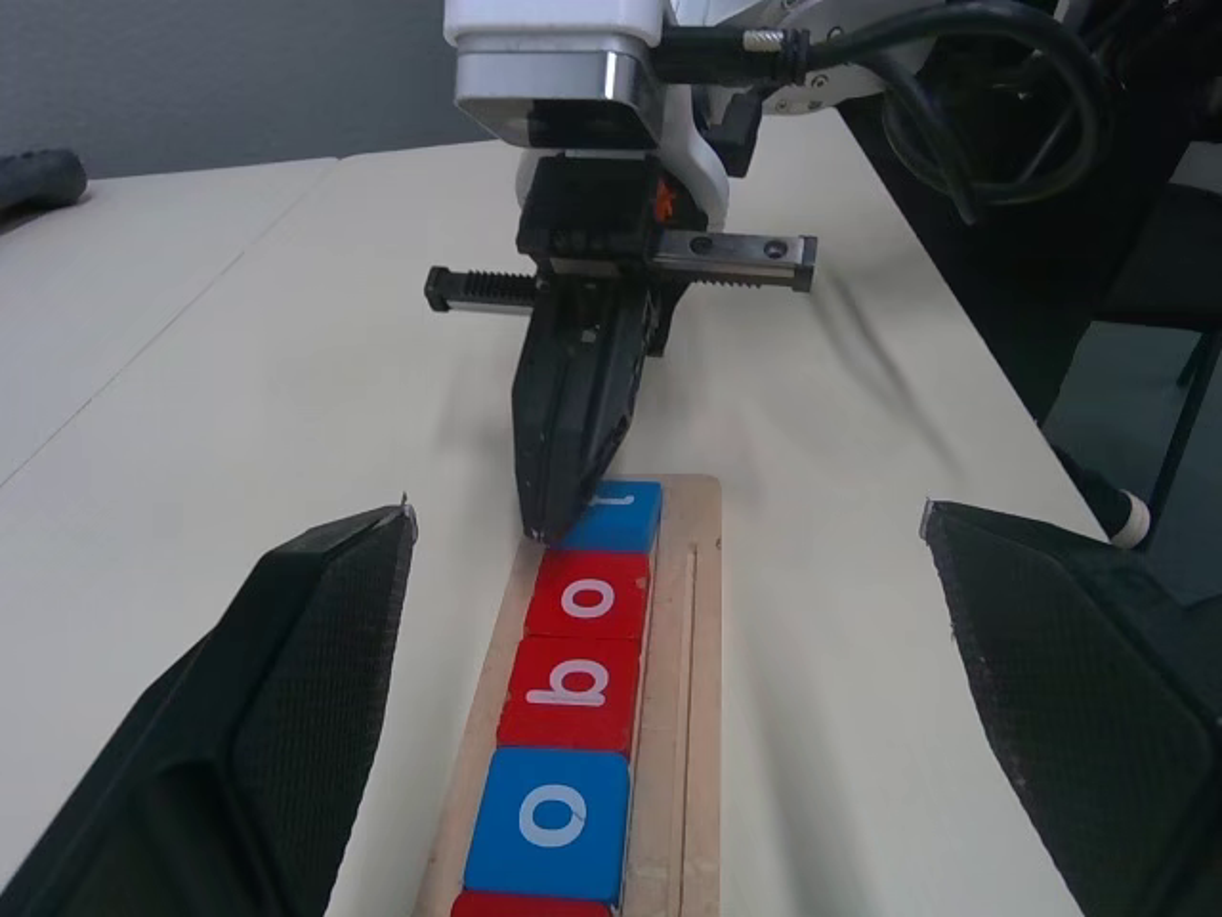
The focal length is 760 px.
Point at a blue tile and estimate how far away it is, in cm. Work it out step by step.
Position in the image: (548, 839)
Endpoints: (478, 815), (624, 830)
Size in the image = sqrt((624 - 478)^2 + (830 - 815)^2) = 147 px
True size: about 3.0 cm
Distance from the camera = focal length * true size / size in the image = 760 * 3.0 / 147 = 15.5 cm
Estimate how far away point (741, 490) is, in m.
0.243
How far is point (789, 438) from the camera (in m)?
0.262
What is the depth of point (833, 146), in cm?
49.0
